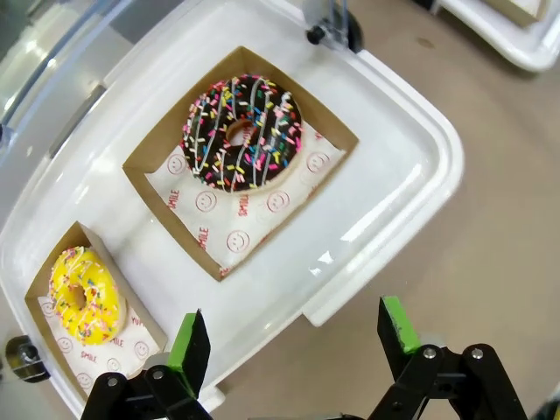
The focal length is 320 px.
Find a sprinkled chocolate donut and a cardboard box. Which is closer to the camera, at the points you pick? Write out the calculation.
Sprinkled chocolate donut: pixel (249, 100), depth ≈ 22.1 cm
Cardboard box: pixel (154, 149), depth ≈ 25.0 cm
Depths: 22.1 < 25.0
Closer to the camera: sprinkled chocolate donut
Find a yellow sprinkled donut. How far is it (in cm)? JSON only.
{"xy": [90, 306], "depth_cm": 23.2}
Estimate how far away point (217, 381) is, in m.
0.229
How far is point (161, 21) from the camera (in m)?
0.267
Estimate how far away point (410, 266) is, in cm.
23.2
